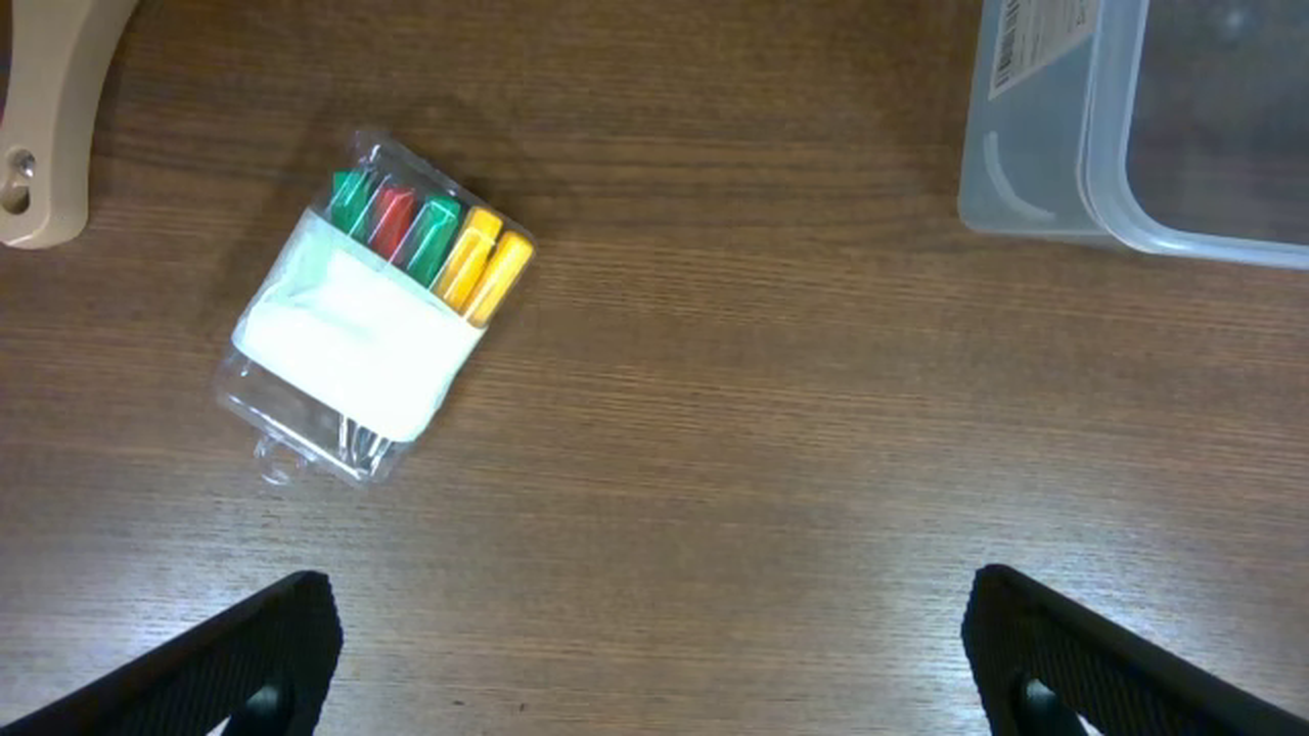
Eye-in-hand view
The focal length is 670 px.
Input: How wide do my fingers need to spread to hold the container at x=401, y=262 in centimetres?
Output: 6.8cm
